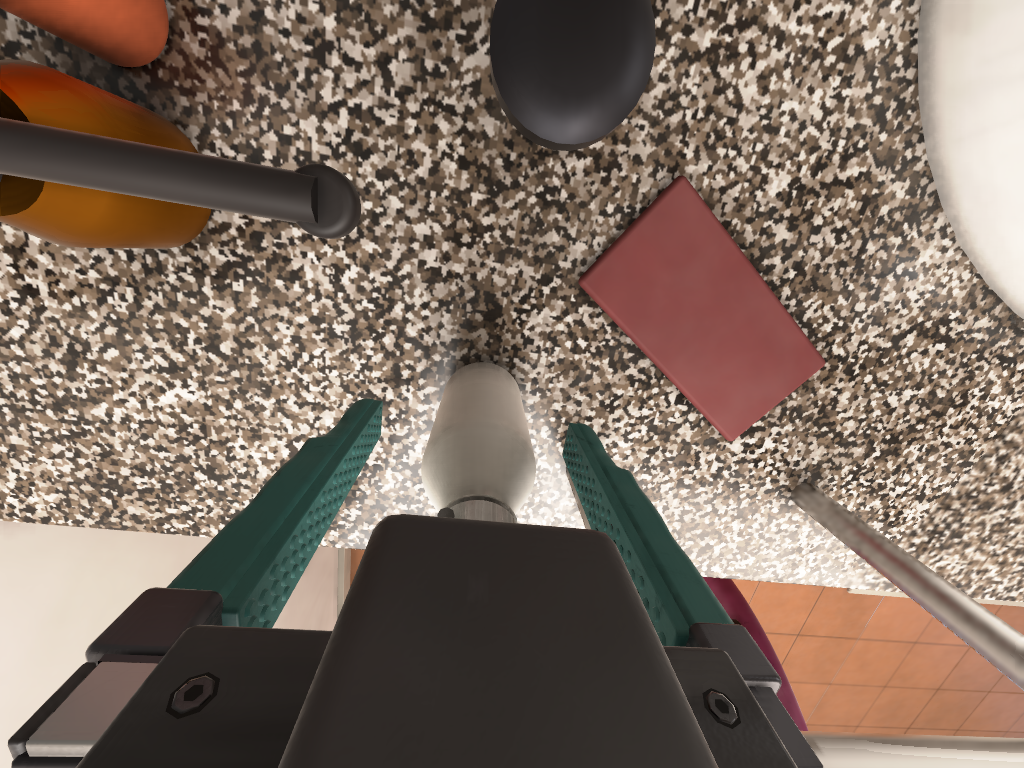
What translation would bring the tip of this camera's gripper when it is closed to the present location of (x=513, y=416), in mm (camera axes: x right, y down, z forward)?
(17, -3, 26)

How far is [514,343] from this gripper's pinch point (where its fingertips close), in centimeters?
11.2

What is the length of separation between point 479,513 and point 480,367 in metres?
0.135

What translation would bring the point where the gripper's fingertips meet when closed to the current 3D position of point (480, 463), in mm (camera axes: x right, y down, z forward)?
(3, 13, -10)

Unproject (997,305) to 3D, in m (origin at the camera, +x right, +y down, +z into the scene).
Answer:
(0.360, -0.058, 0.278)

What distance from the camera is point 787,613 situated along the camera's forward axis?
1619mm

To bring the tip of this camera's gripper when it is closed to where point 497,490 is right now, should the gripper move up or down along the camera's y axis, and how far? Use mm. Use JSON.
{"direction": "down", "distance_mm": 23}

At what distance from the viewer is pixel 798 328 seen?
26.7cm

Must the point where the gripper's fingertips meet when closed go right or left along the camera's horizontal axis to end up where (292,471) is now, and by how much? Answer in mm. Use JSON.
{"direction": "left", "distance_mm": 44}

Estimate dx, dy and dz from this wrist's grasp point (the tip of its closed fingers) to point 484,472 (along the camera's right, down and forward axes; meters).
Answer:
(0.005, 0.016, -0.013)

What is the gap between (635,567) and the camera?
0.309 ft

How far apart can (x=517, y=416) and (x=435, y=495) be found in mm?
60

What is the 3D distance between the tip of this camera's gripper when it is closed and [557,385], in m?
0.124

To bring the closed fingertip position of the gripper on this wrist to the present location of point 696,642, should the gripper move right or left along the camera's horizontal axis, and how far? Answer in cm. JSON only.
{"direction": "right", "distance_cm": 5.2}

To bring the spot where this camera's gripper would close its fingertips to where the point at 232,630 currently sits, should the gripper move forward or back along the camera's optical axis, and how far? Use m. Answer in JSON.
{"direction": "back", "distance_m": 0.115}

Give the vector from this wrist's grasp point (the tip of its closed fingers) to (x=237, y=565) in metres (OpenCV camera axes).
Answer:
(-0.037, 0.015, -0.094)

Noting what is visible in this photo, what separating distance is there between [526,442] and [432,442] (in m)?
0.044

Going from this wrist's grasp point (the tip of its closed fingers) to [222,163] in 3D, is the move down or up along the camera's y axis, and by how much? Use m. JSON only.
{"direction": "up", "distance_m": 0.097}

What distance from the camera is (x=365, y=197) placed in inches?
9.07

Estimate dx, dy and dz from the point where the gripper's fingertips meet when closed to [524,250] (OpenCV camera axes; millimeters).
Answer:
(24, -107, 79)
